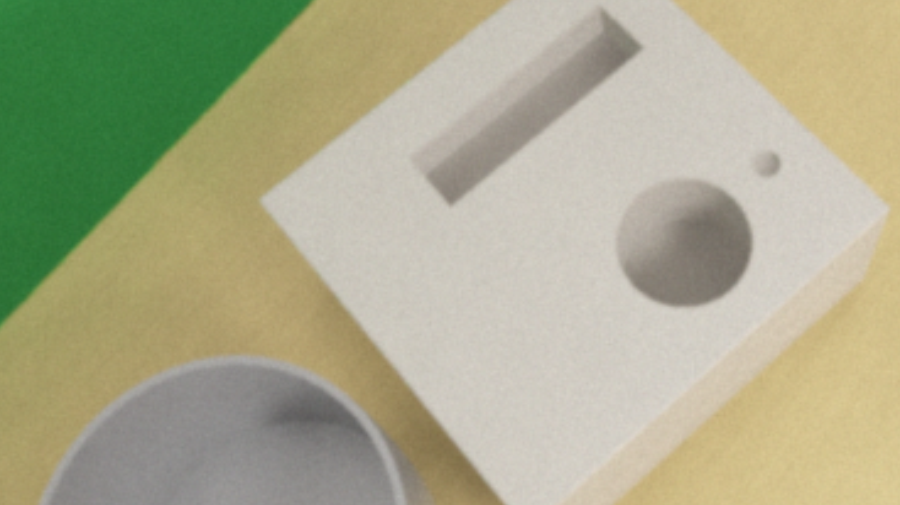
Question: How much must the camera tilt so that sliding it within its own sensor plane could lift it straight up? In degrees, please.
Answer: 69

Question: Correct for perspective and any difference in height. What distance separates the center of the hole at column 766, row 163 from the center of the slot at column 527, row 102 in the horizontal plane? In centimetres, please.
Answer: 7.5

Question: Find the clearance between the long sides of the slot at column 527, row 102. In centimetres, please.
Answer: 2.1

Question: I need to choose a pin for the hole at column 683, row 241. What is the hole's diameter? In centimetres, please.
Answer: 4.0

